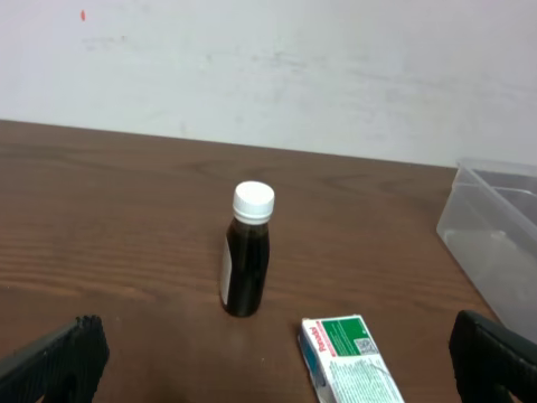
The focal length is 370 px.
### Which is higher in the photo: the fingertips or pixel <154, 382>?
the fingertips

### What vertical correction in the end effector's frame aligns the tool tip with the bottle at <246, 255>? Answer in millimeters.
86 mm down

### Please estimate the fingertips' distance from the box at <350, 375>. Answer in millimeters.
around 177 mm

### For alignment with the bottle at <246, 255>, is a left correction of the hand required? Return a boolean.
true

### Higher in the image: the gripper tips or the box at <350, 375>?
the gripper tips

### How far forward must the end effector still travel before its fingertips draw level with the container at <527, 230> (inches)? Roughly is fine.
around 8 in

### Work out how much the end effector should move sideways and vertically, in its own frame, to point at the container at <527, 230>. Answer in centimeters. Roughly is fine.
23 cm to the right, 9 cm down

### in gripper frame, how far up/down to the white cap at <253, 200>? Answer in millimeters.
41 mm down

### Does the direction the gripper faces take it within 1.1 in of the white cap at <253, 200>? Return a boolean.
false

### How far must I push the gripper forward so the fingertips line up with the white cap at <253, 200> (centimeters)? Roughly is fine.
around 16 cm

